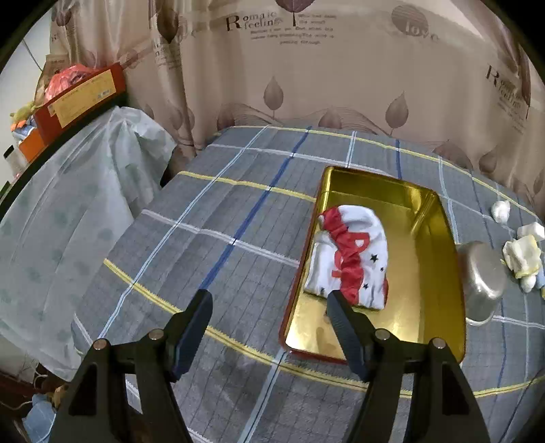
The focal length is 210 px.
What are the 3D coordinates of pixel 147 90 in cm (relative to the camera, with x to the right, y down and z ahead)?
(-40.1, -47.8, 48.3)

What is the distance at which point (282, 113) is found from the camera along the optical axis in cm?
45.6

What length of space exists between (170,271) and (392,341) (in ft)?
0.80

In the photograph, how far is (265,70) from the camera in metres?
0.38

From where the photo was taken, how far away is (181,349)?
0.07 m

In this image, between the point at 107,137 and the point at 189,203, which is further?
the point at 107,137

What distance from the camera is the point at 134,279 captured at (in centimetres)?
23.3

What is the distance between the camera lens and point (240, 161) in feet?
1.24

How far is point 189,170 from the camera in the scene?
1.242 ft

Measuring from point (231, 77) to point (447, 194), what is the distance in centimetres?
54.6

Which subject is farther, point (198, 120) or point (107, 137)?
point (107, 137)

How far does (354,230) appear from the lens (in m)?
0.21

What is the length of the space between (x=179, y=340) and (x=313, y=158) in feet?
1.18

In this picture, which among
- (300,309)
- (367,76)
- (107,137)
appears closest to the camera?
(300,309)

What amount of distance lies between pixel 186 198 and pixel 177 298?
17.5 centimetres

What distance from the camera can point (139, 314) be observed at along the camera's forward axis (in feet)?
0.66

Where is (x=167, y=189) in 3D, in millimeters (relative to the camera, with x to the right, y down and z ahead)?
(-187, -82, 347)
